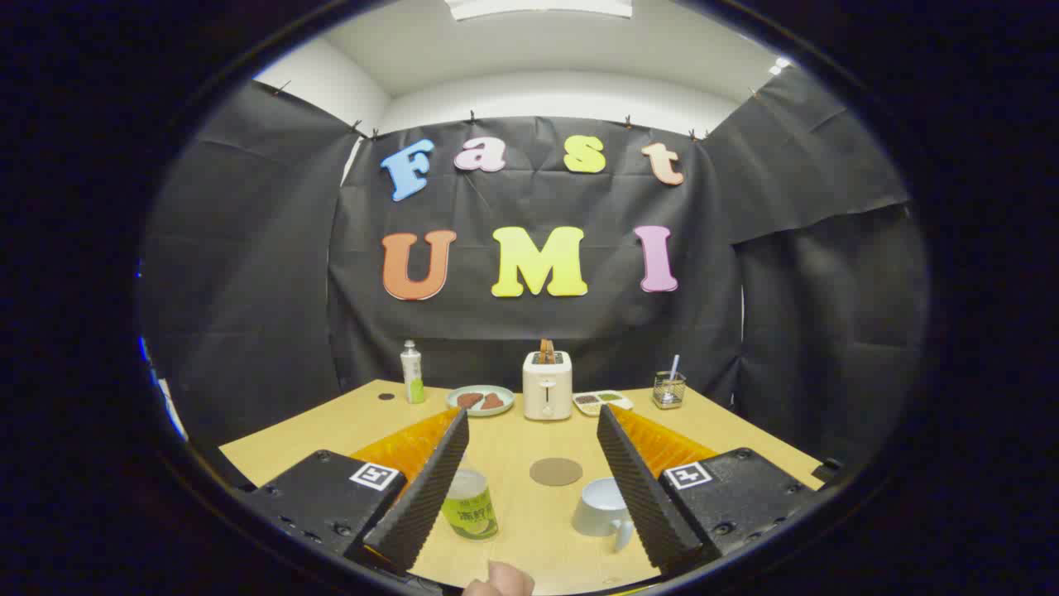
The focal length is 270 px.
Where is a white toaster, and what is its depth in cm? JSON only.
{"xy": [546, 377], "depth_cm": 59.3}
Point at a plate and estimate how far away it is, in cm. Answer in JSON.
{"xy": [486, 390], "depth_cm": 76.8}
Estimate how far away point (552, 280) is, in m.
0.903
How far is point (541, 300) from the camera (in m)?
0.893
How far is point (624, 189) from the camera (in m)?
0.928
